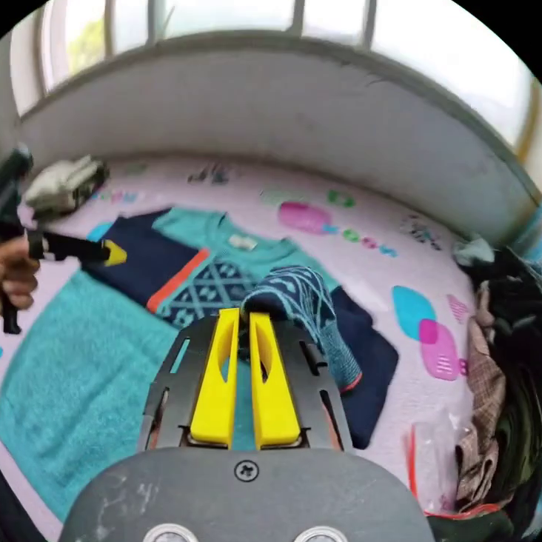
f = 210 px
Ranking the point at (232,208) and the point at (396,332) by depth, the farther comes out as the point at (232,208).
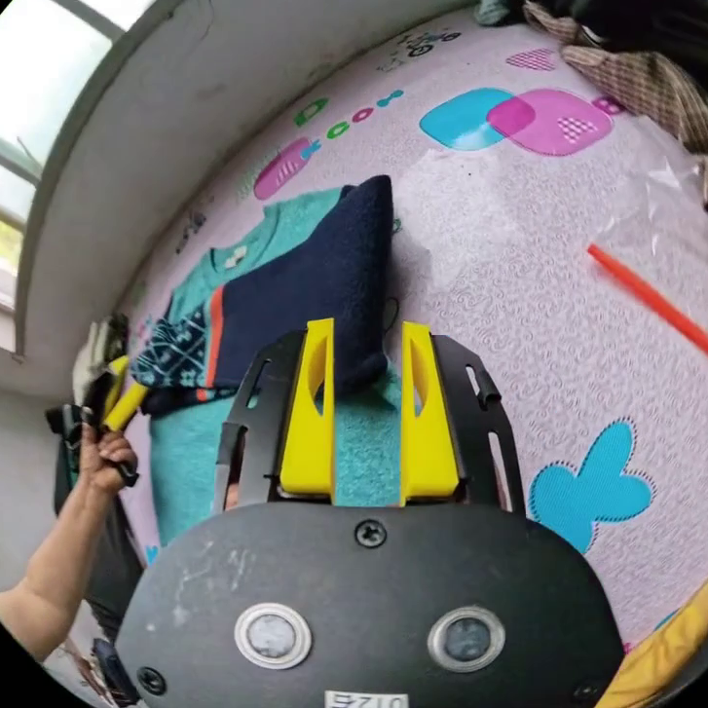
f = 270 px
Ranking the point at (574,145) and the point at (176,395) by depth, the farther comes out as the point at (176,395).
